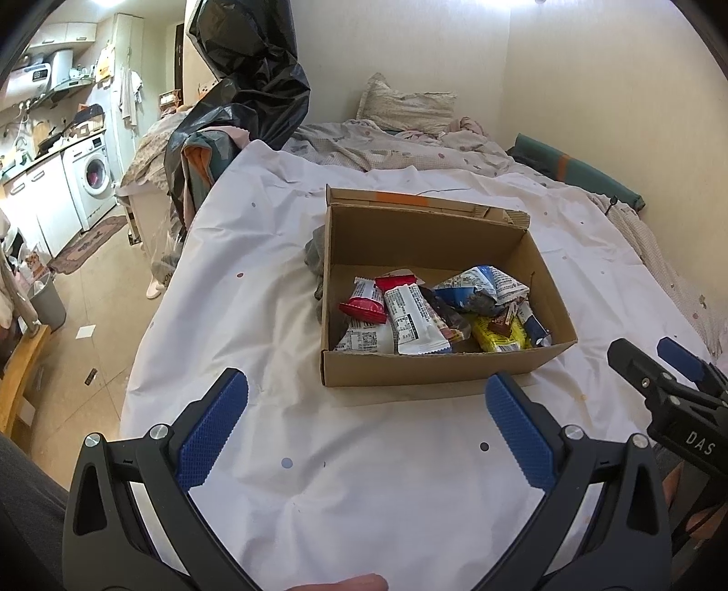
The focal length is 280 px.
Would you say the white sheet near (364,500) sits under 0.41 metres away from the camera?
Yes

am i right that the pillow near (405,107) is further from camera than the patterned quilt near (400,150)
Yes

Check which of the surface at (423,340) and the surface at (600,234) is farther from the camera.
The surface at (600,234)

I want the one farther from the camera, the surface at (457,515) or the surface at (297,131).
The surface at (297,131)

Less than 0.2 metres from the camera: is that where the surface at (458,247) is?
No

